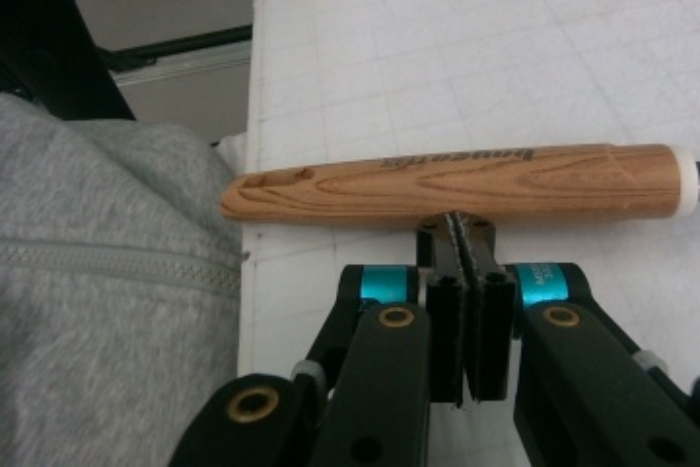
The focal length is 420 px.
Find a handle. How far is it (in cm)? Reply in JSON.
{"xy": [454, 185], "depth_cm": 9.6}
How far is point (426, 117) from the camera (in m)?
0.144
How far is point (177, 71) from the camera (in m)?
1.120
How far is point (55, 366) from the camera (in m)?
0.158
